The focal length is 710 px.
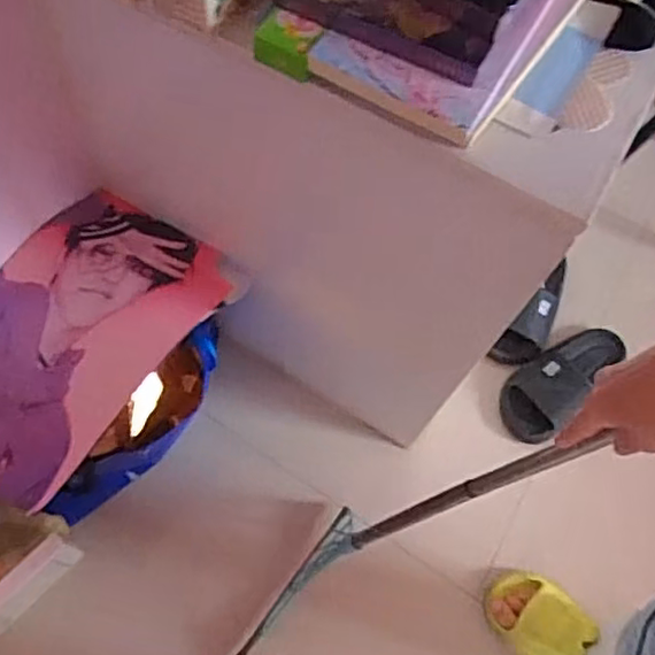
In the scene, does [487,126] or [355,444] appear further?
[355,444]

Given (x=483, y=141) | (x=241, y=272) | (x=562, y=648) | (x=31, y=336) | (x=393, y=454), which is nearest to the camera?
(x=483, y=141)

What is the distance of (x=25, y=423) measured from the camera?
0.844m

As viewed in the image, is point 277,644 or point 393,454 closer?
point 277,644

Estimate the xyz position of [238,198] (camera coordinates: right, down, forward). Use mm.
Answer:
(-136, -197, 1041)

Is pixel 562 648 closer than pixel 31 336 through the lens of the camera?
No

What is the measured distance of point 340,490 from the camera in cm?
127.0

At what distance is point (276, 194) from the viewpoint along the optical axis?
3.439 ft

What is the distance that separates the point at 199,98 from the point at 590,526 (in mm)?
890

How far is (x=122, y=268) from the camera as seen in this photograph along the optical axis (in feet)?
3.108

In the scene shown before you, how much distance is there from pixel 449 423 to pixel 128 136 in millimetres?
747

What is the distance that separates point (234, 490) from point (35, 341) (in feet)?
1.579

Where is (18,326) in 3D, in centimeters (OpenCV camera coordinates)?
(-39.9, -0.3, 89.4)

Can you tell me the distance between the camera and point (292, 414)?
49.60 inches

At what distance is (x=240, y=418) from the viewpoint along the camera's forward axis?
123.8 cm

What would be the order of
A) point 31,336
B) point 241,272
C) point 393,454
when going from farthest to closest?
point 393,454
point 241,272
point 31,336

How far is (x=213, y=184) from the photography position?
3.322 feet

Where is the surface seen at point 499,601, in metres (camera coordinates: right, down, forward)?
(0.262, 0.416, 1.192)

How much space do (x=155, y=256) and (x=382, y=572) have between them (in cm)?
62.1

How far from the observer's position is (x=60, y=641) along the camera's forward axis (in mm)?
1080

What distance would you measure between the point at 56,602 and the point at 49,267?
20.31 inches

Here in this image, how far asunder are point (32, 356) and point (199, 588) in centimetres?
51.0

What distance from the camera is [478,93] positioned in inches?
21.72
